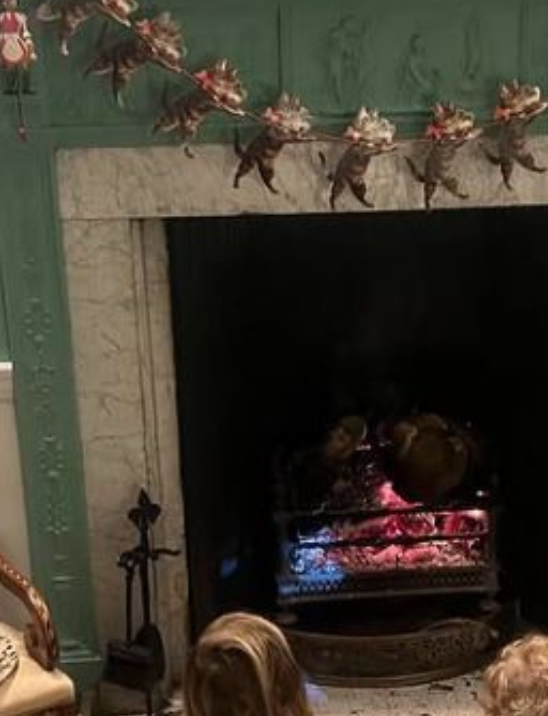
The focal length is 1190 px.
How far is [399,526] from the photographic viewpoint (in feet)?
11.2

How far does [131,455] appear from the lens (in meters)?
3.09

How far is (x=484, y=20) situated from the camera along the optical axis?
2.85 m

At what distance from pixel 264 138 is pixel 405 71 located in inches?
14.6

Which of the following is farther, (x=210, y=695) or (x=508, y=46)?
(x=508, y=46)

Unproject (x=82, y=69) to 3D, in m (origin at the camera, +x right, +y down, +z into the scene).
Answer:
(-0.44, -0.66, 2.81)

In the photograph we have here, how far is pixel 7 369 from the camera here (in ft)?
9.80

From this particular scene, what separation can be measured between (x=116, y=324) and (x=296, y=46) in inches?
31.5

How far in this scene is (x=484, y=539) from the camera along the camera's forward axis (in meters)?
3.39

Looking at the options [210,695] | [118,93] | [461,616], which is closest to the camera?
[210,695]

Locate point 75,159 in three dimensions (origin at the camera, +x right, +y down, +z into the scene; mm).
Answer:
(-471, -468, 2878)

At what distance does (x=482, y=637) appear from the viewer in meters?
3.30

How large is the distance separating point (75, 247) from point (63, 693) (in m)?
1.07

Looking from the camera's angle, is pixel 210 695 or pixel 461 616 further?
pixel 461 616

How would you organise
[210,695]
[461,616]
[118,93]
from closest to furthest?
1. [210,695]
2. [118,93]
3. [461,616]

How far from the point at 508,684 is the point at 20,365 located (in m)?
1.54

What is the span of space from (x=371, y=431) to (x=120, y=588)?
33.5 inches

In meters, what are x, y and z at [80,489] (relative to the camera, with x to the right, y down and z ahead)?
(-0.51, 0.34, 3.09)

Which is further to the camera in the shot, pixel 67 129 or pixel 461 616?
pixel 461 616

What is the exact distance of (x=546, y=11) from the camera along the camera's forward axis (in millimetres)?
2854

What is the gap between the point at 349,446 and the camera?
335cm

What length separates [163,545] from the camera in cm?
318

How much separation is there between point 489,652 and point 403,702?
34cm
